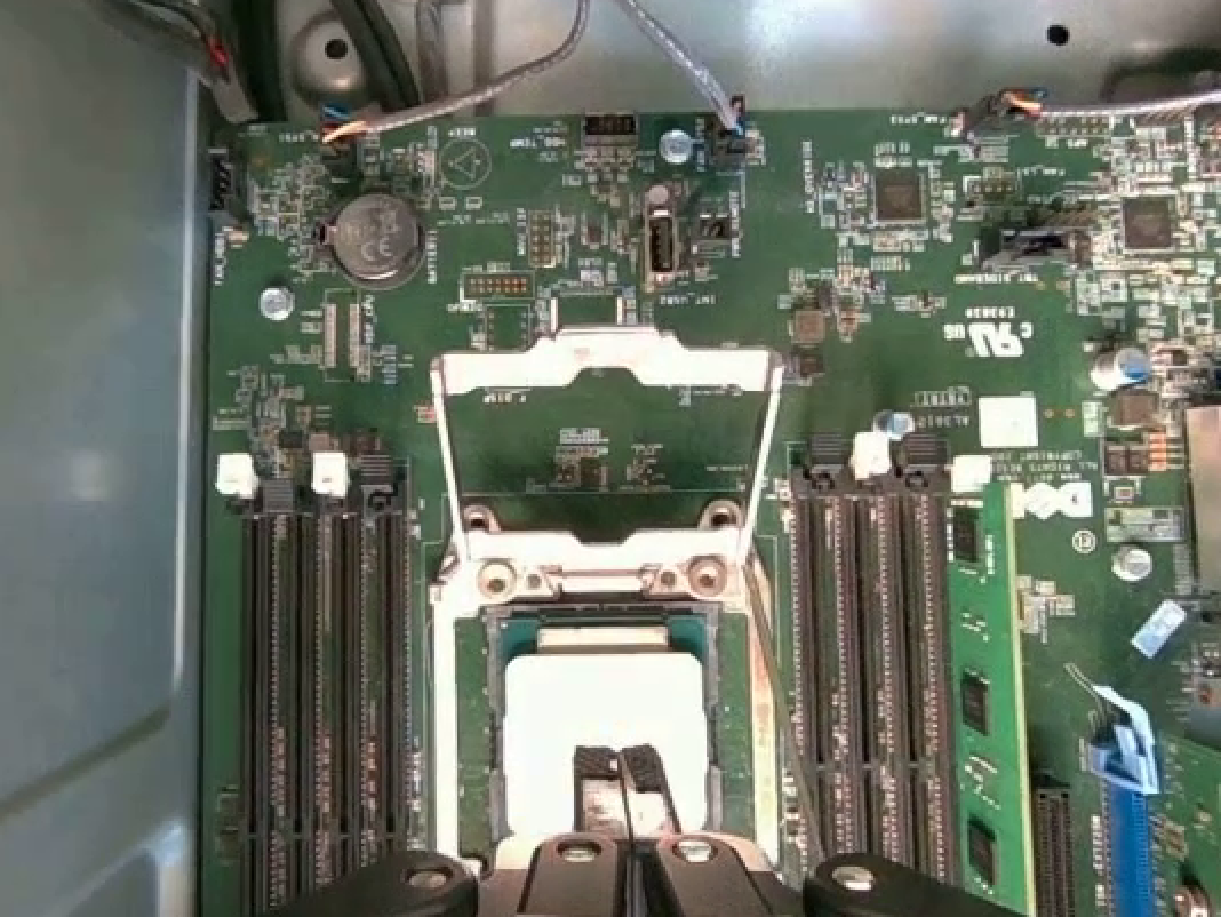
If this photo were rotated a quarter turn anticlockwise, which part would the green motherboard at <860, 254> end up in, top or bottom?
top
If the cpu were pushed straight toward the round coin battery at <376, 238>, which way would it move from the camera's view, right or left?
left
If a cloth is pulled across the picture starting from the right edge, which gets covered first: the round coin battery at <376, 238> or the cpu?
the cpu
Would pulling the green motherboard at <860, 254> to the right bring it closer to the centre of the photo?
no
